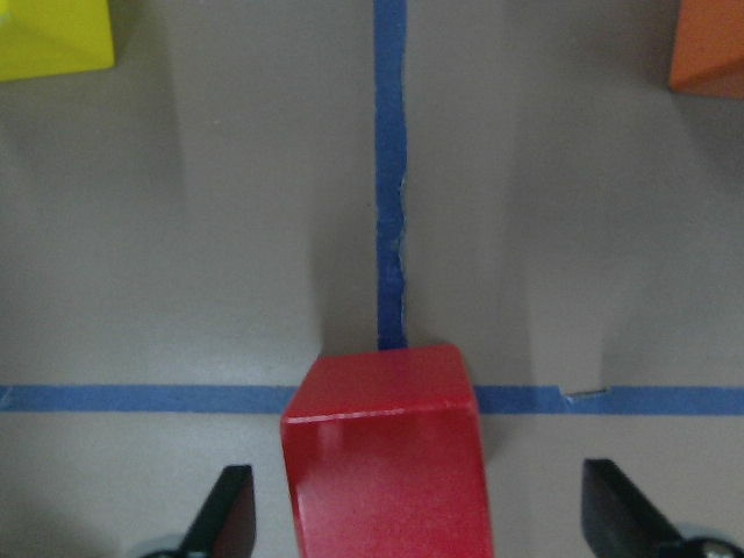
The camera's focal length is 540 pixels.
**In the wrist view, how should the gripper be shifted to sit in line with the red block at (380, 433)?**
left by 1.1 cm; up by 2.4 cm

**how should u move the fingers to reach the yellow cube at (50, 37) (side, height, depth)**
left by 9.4 cm; up by 12.2 cm; back by 1.3 cm

